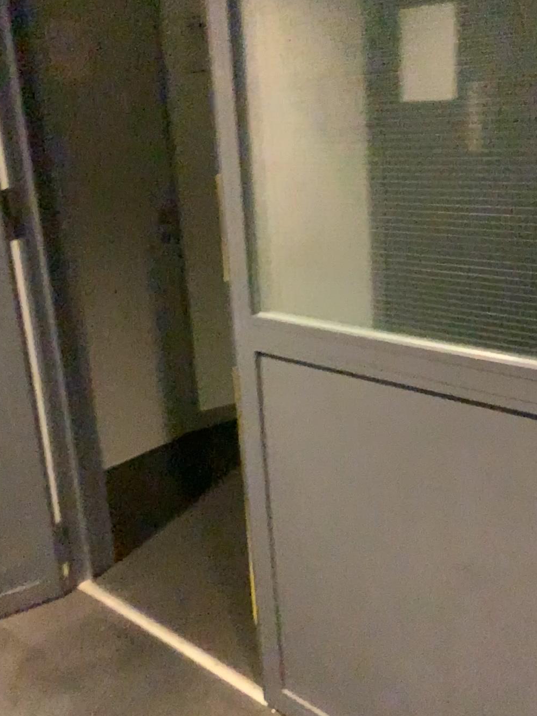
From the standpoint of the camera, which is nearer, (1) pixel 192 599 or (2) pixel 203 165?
(1) pixel 192 599

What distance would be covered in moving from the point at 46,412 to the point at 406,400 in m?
1.38

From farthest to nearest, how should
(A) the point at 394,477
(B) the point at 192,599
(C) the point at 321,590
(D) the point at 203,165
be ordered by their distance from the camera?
(D) the point at 203,165 → (B) the point at 192,599 → (C) the point at 321,590 → (A) the point at 394,477

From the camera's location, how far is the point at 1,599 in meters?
2.65

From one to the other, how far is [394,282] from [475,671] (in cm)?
76

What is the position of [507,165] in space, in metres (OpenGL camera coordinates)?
(0.37, 0.30, -1.36)

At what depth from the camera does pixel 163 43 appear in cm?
361

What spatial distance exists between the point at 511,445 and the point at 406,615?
49cm

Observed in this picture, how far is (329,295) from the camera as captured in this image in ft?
5.58

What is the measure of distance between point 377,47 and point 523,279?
1.51 ft

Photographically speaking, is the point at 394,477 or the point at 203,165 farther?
the point at 203,165

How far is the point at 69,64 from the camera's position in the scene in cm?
327

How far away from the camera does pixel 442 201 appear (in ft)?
4.82

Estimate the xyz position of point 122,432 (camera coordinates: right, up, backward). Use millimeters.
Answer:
(-634, -326, -3745)

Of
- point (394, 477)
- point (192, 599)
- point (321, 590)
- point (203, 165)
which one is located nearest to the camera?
point (394, 477)

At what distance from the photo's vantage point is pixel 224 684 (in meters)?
2.30

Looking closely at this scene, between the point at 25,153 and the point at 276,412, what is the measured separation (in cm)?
117

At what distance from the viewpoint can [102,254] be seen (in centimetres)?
351

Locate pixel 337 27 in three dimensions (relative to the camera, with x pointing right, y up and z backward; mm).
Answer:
(120, 573, -1511)

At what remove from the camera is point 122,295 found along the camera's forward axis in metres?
3.66

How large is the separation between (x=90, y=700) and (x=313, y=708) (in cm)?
62

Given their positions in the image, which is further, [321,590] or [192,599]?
[192,599]

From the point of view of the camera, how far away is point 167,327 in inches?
154
